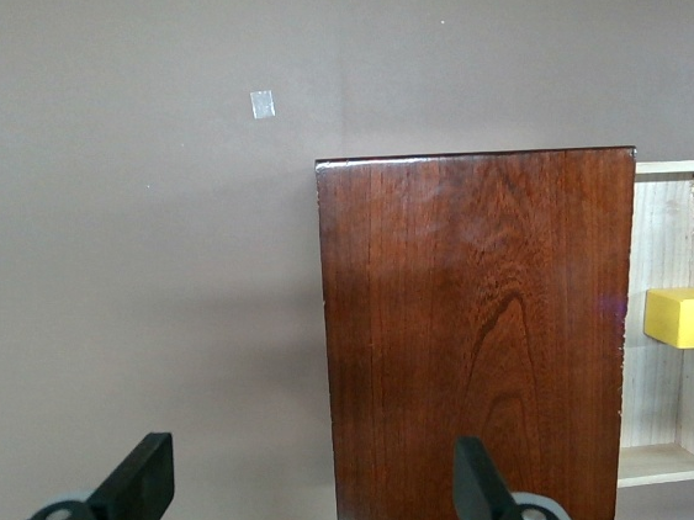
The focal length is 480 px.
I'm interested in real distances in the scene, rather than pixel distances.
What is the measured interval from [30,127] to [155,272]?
218mm

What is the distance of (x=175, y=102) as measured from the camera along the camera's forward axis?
554 mm

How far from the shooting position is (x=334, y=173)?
36.9cm

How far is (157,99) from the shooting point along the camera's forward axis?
552 millimetres

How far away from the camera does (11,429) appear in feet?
1.98

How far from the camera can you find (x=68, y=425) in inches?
23.94

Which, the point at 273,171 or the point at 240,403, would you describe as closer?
the point at 273,171

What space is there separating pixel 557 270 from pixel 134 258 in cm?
47.1

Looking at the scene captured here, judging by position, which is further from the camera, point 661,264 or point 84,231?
point 84,231

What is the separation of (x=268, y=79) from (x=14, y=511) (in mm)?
650

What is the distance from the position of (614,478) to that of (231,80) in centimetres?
56.9

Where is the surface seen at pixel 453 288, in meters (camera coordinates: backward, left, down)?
(-0.389, -0.086, 0.024)

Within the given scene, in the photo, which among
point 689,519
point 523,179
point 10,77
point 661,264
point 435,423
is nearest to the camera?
point 523,179

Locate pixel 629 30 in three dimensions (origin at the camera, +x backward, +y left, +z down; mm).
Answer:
(-569, -336, -274)

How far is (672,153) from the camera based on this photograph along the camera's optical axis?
59.6cm

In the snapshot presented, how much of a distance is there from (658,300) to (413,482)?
0.31 meters

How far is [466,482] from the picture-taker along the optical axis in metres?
0.13

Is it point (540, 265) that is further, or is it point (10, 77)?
point (10, 77)

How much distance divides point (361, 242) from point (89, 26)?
0.42m

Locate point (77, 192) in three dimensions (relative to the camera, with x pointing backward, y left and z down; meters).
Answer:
(-0.564, 0.321, -0.080)

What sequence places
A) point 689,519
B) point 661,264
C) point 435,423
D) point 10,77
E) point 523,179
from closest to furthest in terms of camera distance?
1. point 523,179
2. point 435,423
3. point 661,264
4. point 10,77
5. point 689,519

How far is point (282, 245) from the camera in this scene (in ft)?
1.93

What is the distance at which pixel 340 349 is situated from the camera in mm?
392
